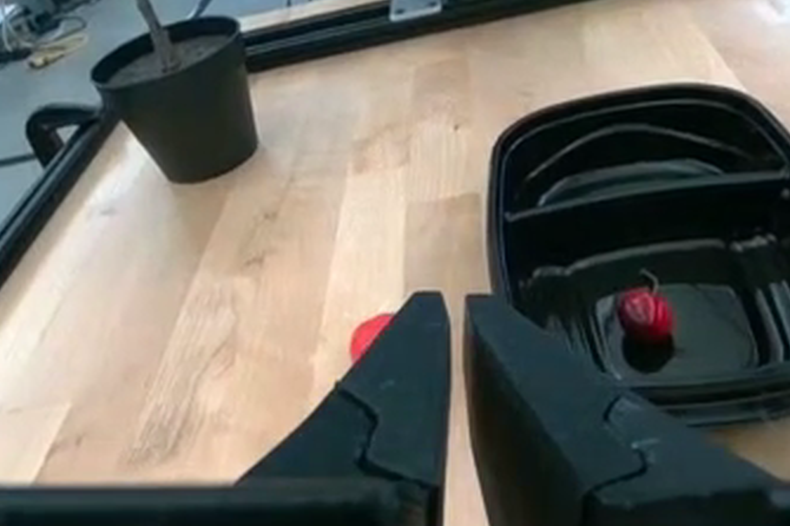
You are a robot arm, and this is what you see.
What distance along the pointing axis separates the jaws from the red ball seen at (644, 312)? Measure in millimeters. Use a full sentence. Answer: For the fingertips to be even with the red ball seen at (644, 312), the arm must advance 212mm.
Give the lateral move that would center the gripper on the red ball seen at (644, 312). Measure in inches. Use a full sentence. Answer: The off-center distance of the red ball seen at (644, 312) from the gripper centerline is 4.1in right.
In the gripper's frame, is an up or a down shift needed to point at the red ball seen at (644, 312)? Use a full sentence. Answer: To aim directly at the red ball seen at (644, 312), the end effector must shift, in its own frame, down.
